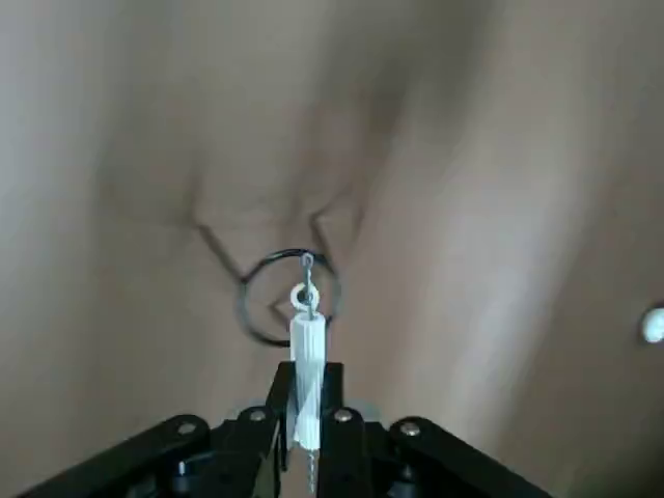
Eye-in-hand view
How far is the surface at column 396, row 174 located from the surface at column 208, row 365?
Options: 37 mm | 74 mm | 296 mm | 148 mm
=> 296 mm
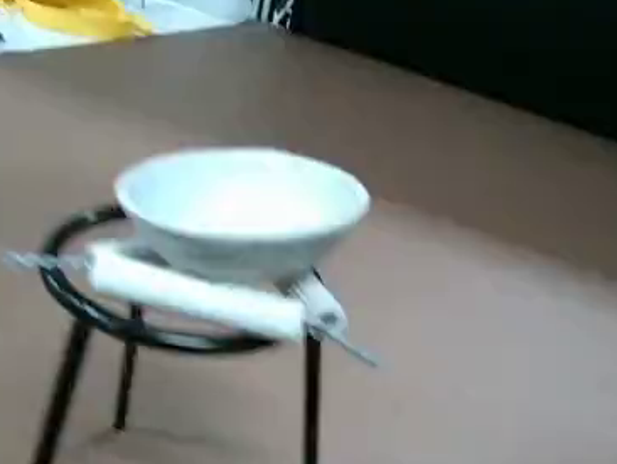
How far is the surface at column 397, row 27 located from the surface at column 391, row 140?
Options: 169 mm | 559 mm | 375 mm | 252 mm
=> 559 mm
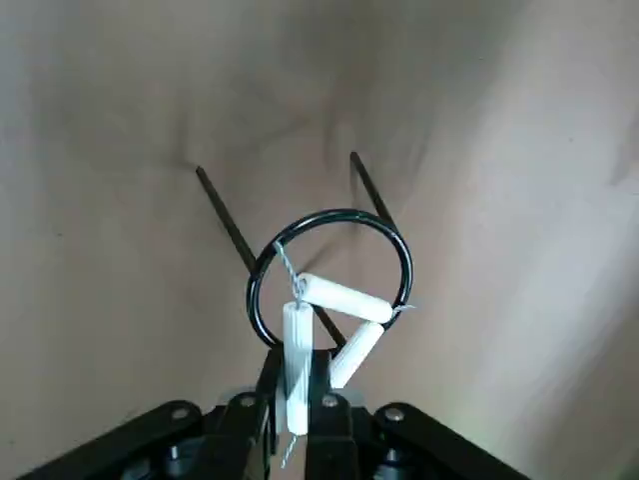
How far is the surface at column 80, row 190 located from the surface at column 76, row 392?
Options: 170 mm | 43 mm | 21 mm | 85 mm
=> 170 mm
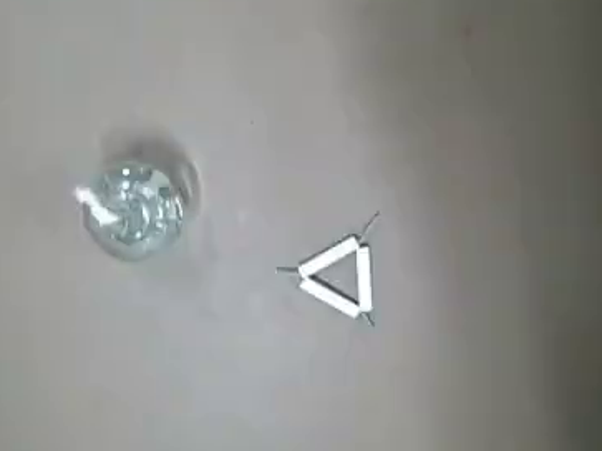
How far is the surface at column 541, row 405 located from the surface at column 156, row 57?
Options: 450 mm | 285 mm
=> 450 mm
